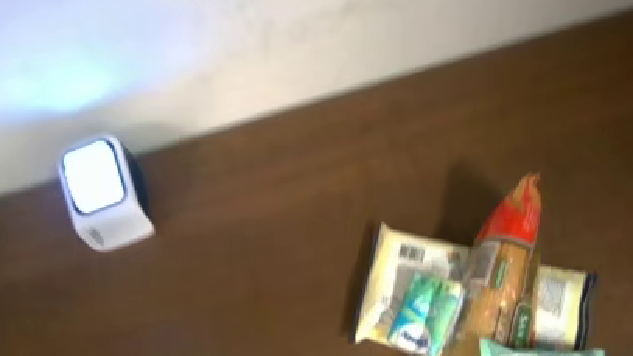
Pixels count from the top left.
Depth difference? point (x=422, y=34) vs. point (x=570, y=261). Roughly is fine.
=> 11 cm
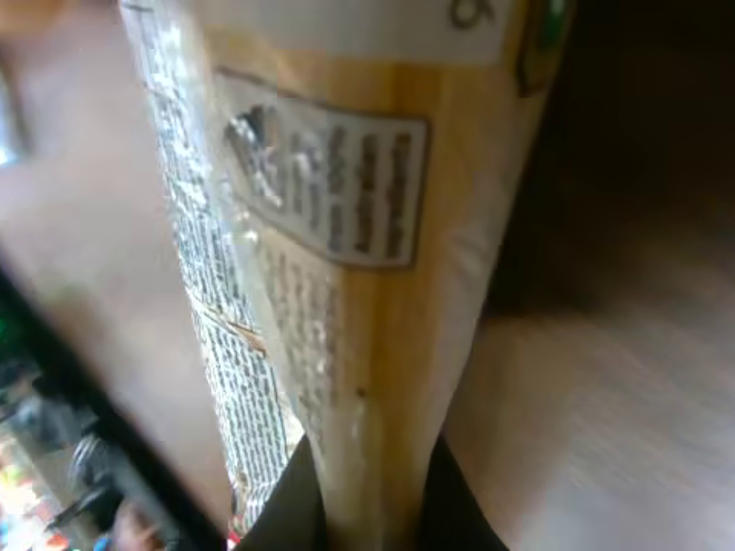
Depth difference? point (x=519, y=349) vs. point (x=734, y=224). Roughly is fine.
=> 3 cm
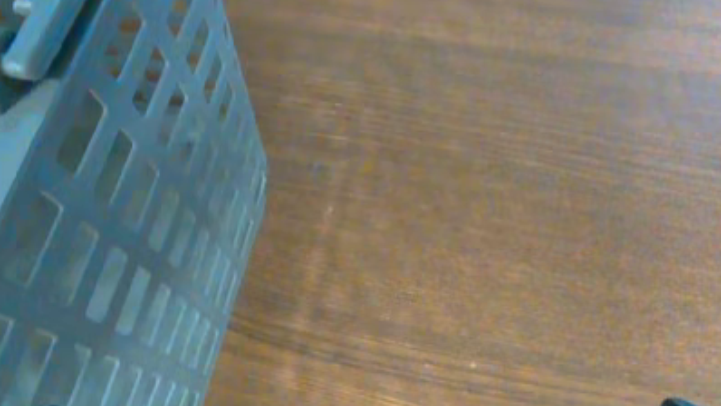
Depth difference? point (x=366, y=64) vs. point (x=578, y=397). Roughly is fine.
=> 14 cm
